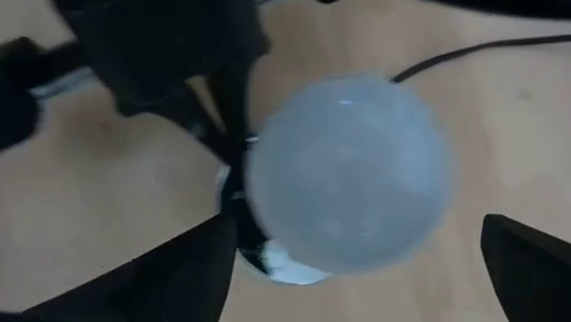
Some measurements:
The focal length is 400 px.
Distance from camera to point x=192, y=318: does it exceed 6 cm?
yes
